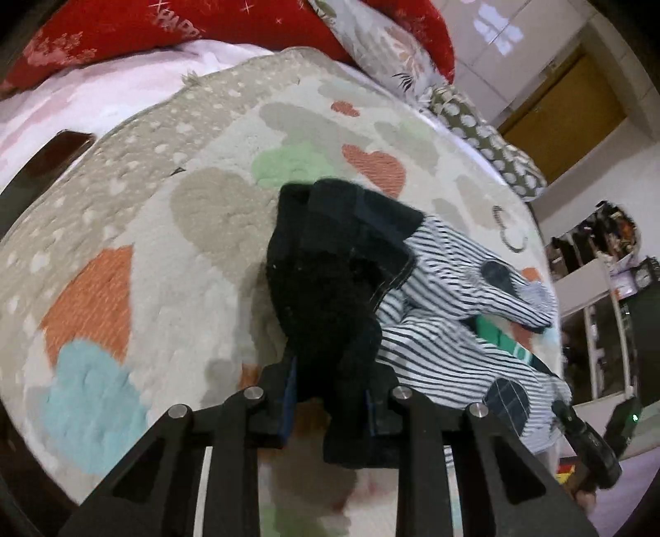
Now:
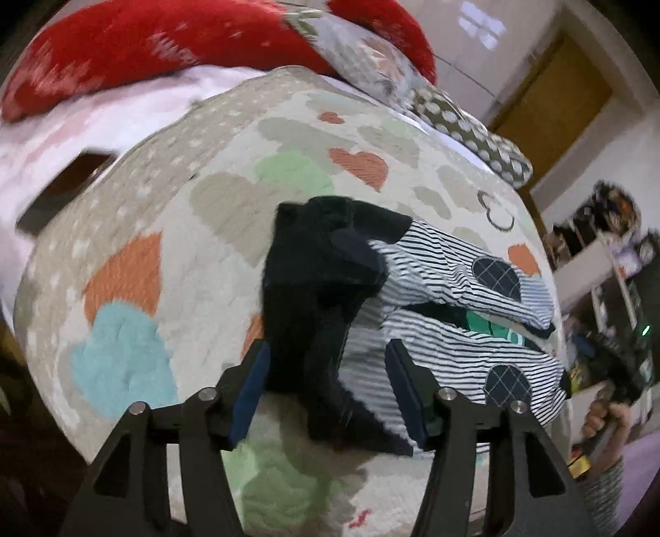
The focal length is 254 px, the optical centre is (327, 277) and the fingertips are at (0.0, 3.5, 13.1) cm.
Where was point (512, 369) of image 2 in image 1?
[514, 385]
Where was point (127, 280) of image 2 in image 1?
[91, 313]
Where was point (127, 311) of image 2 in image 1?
[93, 354]
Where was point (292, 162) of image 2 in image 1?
[298, 159]
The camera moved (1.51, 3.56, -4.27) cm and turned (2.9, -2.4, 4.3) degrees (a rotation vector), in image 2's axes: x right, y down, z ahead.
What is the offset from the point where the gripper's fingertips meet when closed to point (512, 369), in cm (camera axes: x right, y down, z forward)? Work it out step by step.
Same point in image 1: (514, 385)
Lens distortion: too large to triangulate
Depth by eye ≈ 23.9 cm
Right of the camera ≈ 23.3 cm
Down from the camera ≈ 11.5 cm
Offset = (right, down, depth) − fingertips = (23.3, 11.5, 23.9) − (0.0, 3.5, 13.1) = (23.3, 8.0, 10.8) cm
If I closed now, would that point be between the fingertips? no
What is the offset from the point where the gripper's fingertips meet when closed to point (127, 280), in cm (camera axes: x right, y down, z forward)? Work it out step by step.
Same point in image 1: (91, 313)
Lens distortion: too large to triangulate
Depth by eye ≈ 15.2 cm
Right of the camera ≈ -15.5 cm
Down from the camera ≈ 0.2 cm
Offset = (right, down, depth) − fingertips = (-15.5, 0.2, 15.2) − (0.0, 3.5, 13.1) = (-15.5, -3.3, 2.1) cm
If I closed now, would that point be between the fingertips? no
